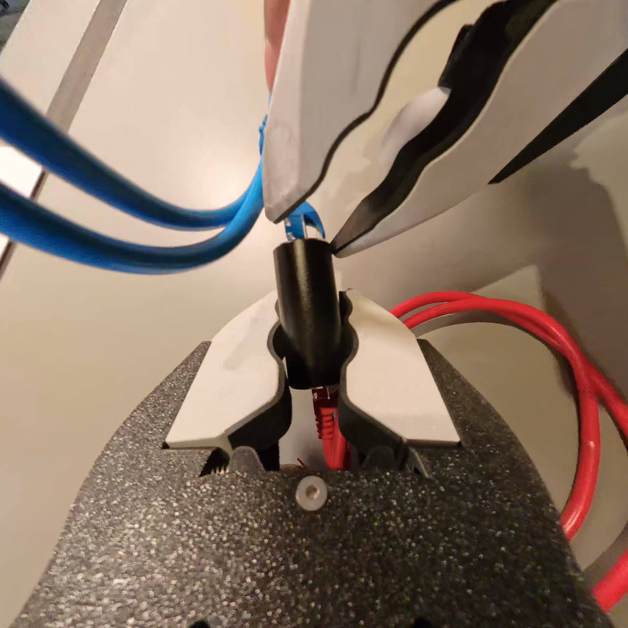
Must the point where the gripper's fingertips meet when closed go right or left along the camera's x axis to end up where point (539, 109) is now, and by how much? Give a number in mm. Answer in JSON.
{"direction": "right", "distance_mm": 62}

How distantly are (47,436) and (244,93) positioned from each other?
12.43 inches

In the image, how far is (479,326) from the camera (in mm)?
148

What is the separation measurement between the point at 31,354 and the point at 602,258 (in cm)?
39.7

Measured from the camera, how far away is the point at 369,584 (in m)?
0.039

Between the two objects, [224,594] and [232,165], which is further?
[232,165]

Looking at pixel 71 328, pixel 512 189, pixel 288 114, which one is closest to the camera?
pixel 288 114

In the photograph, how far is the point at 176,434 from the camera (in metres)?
0.063

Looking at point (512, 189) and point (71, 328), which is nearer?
point (512, 189)

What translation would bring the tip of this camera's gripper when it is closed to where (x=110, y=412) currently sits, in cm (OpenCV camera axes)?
(-14.3, 8.0, 4.2)

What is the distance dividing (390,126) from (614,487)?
0.634ft

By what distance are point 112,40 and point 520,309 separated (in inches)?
18.83

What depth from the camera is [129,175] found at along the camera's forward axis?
0.784 ft

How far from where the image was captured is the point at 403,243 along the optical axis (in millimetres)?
169

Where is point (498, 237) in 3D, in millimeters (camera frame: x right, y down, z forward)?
(110, -46, 157)

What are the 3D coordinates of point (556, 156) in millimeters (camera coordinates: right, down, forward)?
(148, -96, 161)

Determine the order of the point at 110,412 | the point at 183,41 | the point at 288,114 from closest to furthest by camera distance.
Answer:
the point at 288,114, the point at 110,412, the point at 183,41

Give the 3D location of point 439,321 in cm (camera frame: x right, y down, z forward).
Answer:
(7.3, 0.4, 15.3)

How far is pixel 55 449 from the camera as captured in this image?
0.617 feet

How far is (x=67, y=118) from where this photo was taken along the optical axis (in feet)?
0.918

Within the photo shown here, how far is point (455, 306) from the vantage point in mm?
139

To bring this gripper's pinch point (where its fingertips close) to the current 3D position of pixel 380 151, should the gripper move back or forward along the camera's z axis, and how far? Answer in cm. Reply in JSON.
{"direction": "forward", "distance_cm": 4.5}

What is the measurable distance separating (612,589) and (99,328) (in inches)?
12.58

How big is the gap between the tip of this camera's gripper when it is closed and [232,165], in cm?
14.9

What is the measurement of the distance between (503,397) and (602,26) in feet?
0.452

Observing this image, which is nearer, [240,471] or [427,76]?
[240,471]

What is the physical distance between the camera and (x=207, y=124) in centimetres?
23.3
